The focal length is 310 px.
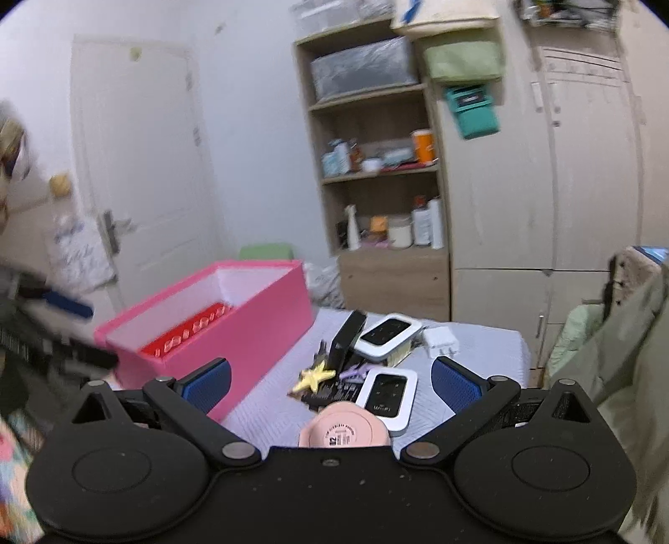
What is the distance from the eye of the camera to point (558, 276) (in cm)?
90.4

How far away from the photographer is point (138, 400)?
75mm

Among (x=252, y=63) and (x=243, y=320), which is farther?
(x=252, y=63)

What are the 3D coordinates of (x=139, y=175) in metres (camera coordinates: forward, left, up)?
(1.271, 0.963, 0.579)

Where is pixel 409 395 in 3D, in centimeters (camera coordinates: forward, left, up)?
(29.8, -7.9, -10.7)

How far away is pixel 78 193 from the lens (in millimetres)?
967

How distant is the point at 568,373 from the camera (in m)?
0.423

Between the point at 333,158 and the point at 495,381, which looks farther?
the point at 333,158

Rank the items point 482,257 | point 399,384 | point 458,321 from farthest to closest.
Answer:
point 458,321
point 482,257
point 399,384

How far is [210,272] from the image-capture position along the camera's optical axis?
1.773 ft

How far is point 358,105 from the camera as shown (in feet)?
3.644

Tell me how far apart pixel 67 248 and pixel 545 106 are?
1.875m

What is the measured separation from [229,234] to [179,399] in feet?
6.414

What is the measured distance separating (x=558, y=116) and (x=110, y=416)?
119.7 cm

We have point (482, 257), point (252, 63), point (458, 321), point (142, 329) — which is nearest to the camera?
point (142, 329)

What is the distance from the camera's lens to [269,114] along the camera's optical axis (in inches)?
58.12

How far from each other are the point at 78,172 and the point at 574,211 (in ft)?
6.428

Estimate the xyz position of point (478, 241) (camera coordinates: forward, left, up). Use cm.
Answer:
(99.5, -51.3, 17.1)

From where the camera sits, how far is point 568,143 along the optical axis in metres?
0.721

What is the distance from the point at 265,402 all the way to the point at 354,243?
1.035 metres

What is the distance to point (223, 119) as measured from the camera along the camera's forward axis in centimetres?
158.2

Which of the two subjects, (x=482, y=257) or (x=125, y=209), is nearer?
(x=482, y=257)

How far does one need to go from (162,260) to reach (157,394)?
5.317ft
